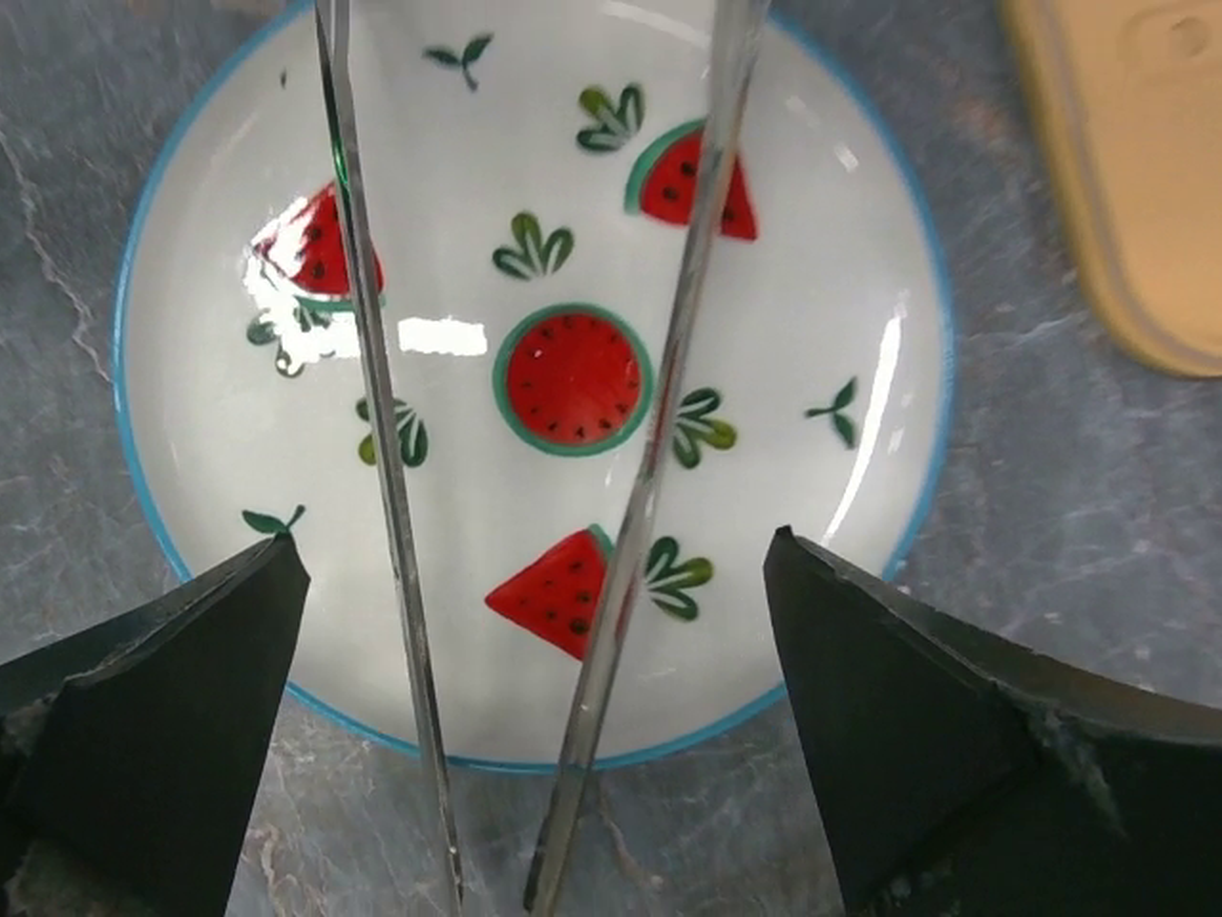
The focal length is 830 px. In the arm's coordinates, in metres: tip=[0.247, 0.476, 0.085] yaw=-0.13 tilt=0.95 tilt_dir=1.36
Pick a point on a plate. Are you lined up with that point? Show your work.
Plate: at (526, 100)
Where the gripper would land if lowered vertically: (510, 539)
Offset right in the image ≈ 0.004 m
Offset up in the image ≈ 0.115 m
Image right, in the arm's axes = (cos(yaw), sin(yaw)) = (cos(-0.13), sin(-0.13)) = (0.992, -0.130)
Image up, in the arm's axes = (-sin(yaw), cos(yaw)) = (0.130, 0.992)
Move = offset right * image right + offset up * image up = 0.004 * (0.992, -0.130) + 0.115 * (0.130, 0.992) = (0.019, 0.114) m
New position = tip + move = (0.247, 0.476) + (0.019, 0.114) = (0.266, 0.590) m
Distance to move = sqrt(0.019^2 + 0.114^2) = 0.116 m
Lined up (within 0.02 m)? 0.116 >= 0.02, so no
